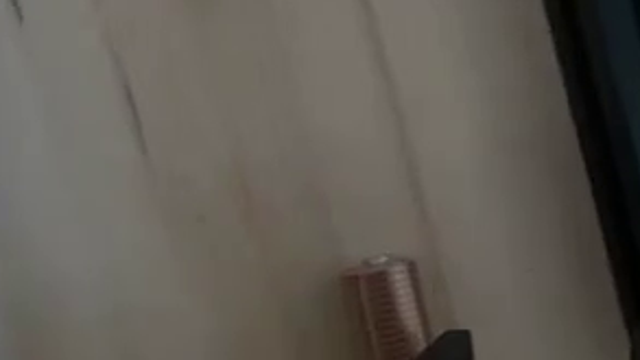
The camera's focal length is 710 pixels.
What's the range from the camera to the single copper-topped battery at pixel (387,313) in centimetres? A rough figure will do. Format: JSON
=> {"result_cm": 12}
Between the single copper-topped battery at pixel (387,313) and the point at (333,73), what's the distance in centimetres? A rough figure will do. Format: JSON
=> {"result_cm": 4}
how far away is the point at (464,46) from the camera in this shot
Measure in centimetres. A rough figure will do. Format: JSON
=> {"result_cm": 13}
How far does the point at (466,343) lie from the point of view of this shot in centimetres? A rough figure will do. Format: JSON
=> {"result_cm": 9}
